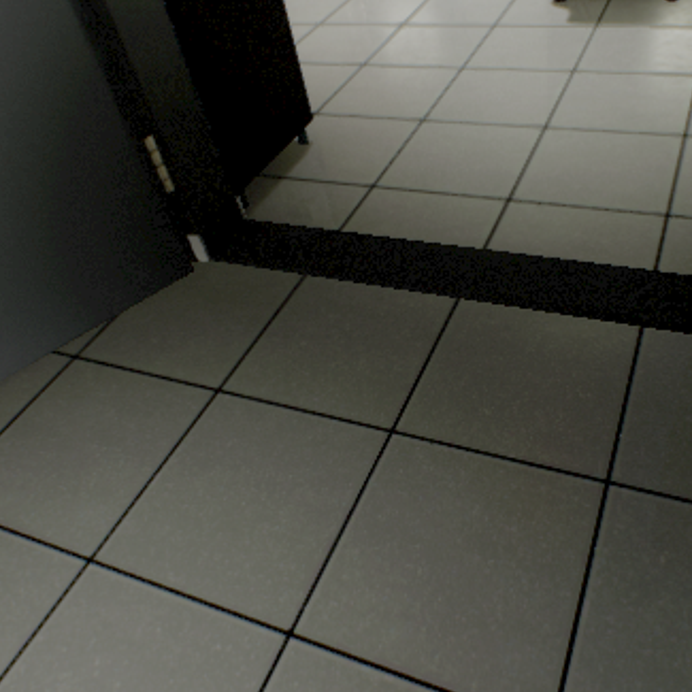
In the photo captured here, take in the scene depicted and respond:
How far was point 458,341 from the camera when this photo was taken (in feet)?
5.85

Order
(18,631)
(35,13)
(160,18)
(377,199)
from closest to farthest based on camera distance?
1. (18,631)
2. (35,13)
3. (160,18)
4. (377,199)

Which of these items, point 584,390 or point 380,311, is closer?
point 584,390

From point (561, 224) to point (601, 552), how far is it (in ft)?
3.63

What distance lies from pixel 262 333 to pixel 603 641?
1190mm

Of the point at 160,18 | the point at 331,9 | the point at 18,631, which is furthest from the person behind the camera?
the point at 331,9

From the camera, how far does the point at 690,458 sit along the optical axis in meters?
1.39

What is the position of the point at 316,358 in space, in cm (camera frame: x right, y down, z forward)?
(-7, 3, 185)

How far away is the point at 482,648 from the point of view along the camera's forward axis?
122 cm

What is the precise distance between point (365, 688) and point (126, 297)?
52.9 inches

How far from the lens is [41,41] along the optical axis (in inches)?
65.3

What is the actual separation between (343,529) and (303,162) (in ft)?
5.33

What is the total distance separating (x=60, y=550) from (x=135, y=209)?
929mm

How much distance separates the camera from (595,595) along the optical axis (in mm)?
1239

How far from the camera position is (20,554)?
1599 millimetres

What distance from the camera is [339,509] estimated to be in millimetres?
1496

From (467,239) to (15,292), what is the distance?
1276mm

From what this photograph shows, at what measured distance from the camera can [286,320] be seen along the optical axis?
1.99 meters

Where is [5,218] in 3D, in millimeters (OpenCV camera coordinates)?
(-839, -323, 1800)

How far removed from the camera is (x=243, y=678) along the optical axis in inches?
50.7

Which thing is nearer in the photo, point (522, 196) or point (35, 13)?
point (35, 13)

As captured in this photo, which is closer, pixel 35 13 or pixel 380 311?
pixel 35 13

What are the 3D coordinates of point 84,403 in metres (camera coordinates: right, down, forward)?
(-0.69, 0.15, 1.91)
